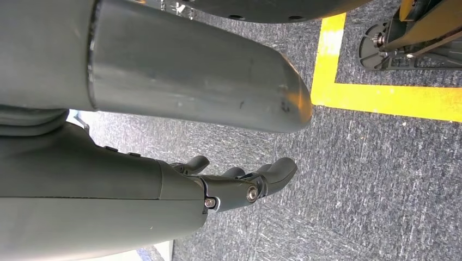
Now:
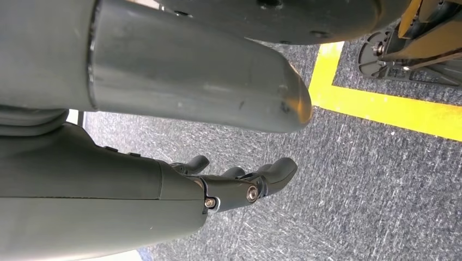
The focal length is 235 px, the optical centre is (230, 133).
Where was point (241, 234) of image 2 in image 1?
[257, 245]
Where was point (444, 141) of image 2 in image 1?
[459, 125]
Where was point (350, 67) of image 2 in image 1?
[351, 62]
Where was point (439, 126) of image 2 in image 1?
[452, 111]
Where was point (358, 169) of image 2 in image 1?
[372, 165]
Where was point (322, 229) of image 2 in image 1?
[343, 231]
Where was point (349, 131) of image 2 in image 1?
[358, 127]
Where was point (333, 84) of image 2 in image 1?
[335, 81]
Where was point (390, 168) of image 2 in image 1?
[406, 160]
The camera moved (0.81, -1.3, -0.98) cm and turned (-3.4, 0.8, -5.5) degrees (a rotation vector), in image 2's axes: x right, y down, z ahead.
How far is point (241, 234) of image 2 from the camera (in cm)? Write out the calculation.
Same point in image 1: (257, 245)
Lens distortion: small
Corrected for the turn = (257, 245) rotated by (3.4, -0.8, 5.5) degrees = (243, 230)
Shift in y = 230 - 234 = -4 px, too small to triangulate
Depth: about 79.5 cm
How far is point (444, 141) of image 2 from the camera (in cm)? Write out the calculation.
Same point in image 1: (459, 125)
Lens distortion: small
Corrected for the turn = (459, 125) rotated by (3.4, -0.8, 5.5) degrees = (453, 133)
Shift in x = 453 - 444 = 9 px, too small to triangulate
Depth: about 42.7 cm
